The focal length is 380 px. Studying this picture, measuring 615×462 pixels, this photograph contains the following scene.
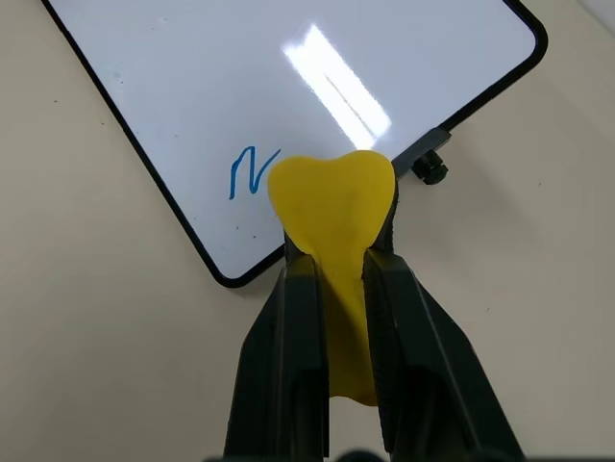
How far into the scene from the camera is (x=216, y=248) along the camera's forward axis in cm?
20.6

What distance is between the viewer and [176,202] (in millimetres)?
213

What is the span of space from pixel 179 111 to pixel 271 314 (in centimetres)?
18.3

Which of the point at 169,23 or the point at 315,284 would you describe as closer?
the point at 315,284

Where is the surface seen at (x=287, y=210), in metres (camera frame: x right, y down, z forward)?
(-0.004, -0.005, 0.103)

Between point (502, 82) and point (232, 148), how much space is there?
136mm

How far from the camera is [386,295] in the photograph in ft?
0.241

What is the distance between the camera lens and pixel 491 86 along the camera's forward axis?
0.166m

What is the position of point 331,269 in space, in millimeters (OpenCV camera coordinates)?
(7, 10, 98)

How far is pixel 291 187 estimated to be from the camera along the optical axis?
0.341ft

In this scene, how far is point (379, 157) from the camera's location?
10.5 cm

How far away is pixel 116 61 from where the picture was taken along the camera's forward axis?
22.9cm

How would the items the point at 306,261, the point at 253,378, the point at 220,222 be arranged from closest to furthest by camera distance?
the point at 253,378 → the point at 306,261 → the point at 220,222

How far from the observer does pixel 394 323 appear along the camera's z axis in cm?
6.8

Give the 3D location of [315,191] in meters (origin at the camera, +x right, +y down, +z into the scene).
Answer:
(0.004, -0.011, 0.103)

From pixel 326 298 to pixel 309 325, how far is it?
0.031 meters

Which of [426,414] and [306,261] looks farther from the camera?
[306,261]

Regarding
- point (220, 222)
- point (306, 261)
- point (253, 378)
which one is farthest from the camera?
point (220, 222)

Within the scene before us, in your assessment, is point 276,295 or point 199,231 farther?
point 199,231

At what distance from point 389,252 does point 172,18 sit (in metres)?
0.208

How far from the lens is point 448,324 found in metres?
0.068

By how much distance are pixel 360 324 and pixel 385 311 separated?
0.025 m
